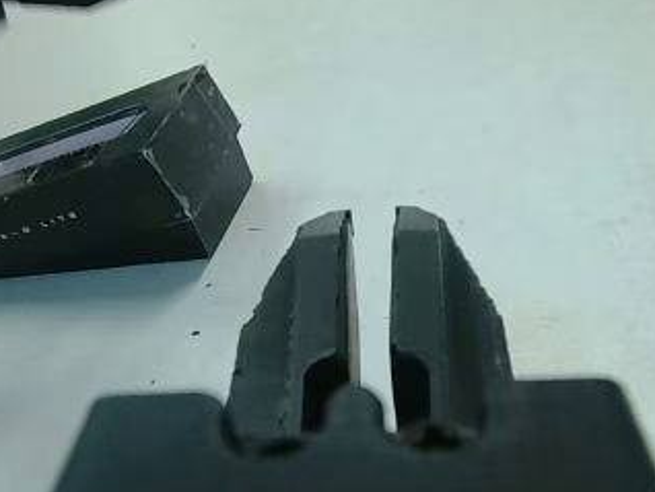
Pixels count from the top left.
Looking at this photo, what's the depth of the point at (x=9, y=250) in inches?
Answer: 9.1 in
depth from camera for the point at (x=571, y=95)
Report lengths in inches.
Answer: 9.3 in
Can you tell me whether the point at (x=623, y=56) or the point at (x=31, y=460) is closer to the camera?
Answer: The point at (x=31, y=460)
